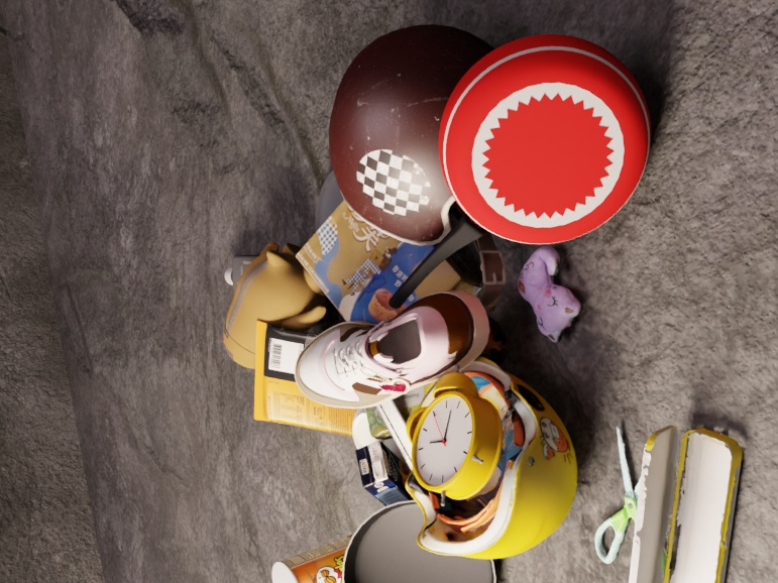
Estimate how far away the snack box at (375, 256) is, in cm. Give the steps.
Edge pixels: (314, 233), (478, 291)
Real size across the view ≈ 22.7 cm
Size in the image = √((478 - 314)² + (291 - 233)²) = 174 px
Focal length ≈ 930 px
Distance = focal length · real size / size in the image = 930 · 22.7 / 174 = 121.3 cm
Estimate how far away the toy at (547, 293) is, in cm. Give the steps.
Edge pixels: (533, 252), (568, 328)
Real size across the view ≈ 9.5 cm
Size in the image = √((568 - 533)² + (328 - 252)²) = 84 px
Distance = focal length · real size / size in the image = 930 · 9.5 / 84 = 105.2 cm
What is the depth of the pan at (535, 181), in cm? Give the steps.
Edge pixels: (609, 52), (392, 305)
Real size across the view ≈ 34.2 cm
Size in the image = √((609 - 392)² + (305 - 52)²) = 333 px
Distance = focal length · real size / size in the image = 930 · 34.2 / 333 = 95.5 cm
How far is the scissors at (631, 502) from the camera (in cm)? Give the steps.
Edge pixels: (624, 432), (598, 558)
Real size across the view ≈ 13.8 cm
Size in the image = √((624 - 598)² + (558 - 432)²) = 129 px
Distance = focal length · real size / size in the image = 930 · 13.8 / 129 = 99.5 cm
